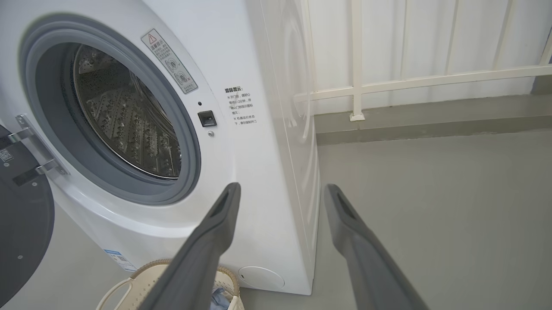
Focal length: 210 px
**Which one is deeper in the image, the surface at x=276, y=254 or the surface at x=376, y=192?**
the surface at x=376, y=192

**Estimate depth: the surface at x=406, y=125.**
approximately 931 mm

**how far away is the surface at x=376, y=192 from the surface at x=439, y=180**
approximately 213 mm

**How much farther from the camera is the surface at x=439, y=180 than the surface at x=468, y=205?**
approximately 110 mm

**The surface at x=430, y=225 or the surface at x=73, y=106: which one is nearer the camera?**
the surface at x=73, y=106

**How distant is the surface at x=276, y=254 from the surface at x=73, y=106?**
approximately 489 mm

